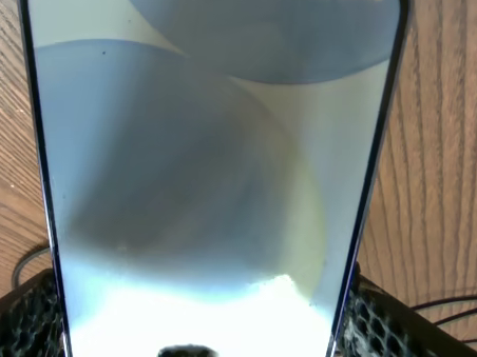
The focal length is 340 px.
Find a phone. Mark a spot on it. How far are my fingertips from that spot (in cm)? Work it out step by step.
Where the fingertips would meet: at (204, 289), depth ~ 9.5 cm
Phone: at (212, 79), depth ~ 6.3 cm
Forward = object depth - fingertip depth = 6.3 - 9.5 = -3.2 cm
Right of the fingertips ~ 0.2 cm
Down from the fingertips ~ -5.0 cm
Distance = sqrt(forward**2 + right**2 + down**2) = sqrt((-3.2)**2 + 0.2**2 + (-5.0)**2) = 5.9 cm
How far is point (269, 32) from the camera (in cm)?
6.0
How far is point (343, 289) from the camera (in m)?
0.080
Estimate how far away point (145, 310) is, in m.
0.085
